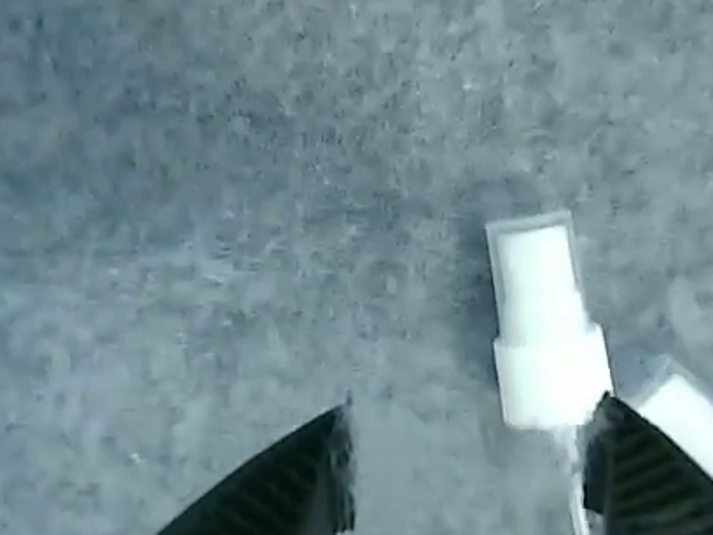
direct distance the grey carpet at column 102, row 154–the surface at column 41, row 27:
3 cm
direct distance the surface at column 589, row 301–the surface at column 238, row 252:
7 cm
direct distance the surface at column 191, row 184–the surface at column 25, row 329:
5 cm
direct distance the surface at column 640, row 376–the surface at column 336, row 298:
7 cm
the grey carpet at column 102, row 154 camera range:
17 cm
the surface at column 191, row 184 distance from viewpoint:
17 cm
